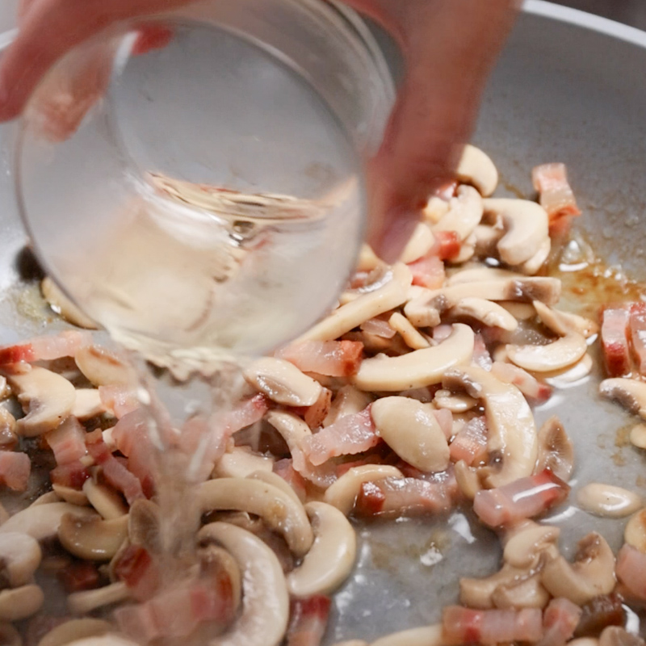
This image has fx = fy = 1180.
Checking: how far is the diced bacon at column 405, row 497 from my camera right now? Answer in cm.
33.8 cm.

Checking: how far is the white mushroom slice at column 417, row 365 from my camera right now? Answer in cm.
36.6 cm.

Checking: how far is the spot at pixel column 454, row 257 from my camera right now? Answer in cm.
41.7 cm.

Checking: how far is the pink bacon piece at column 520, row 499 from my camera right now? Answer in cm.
33.5 cm.

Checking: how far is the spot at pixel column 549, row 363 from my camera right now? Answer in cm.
37.7 cm.

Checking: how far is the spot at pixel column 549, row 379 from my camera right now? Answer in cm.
38.0 cm.

